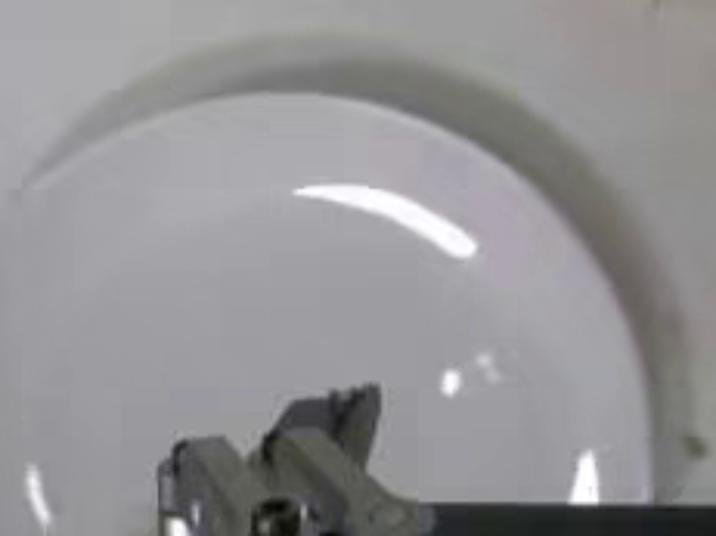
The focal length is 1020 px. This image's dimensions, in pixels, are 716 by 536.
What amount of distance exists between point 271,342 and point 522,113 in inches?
5.94

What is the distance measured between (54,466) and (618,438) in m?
0.25

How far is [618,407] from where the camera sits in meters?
0.45

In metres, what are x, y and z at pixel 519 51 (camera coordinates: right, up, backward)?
(0.071, 0.096, -0.439)

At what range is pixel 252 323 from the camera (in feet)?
1.53

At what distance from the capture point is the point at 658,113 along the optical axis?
1.439ft

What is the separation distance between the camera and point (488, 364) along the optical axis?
1.505 ft

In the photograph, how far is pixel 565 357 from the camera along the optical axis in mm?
448

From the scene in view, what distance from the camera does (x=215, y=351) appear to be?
0.47 m

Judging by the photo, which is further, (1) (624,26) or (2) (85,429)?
(2) (85,429)

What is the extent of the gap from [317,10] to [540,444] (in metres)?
0.22

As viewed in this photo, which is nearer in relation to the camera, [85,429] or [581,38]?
[581,38]

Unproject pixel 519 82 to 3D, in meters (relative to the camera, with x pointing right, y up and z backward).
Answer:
(0.072, 0.082, -0.442)

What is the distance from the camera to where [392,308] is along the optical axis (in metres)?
0.46

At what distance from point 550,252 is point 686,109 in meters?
0.09

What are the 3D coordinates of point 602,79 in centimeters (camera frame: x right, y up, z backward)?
(10.9, 8.4, -43.8)

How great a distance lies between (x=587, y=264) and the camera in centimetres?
42.7

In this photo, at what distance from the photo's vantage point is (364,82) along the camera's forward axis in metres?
0.45

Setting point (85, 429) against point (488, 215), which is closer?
point (488, 215)

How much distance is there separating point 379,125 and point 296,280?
3.20 inches

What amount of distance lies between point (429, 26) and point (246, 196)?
108 mm
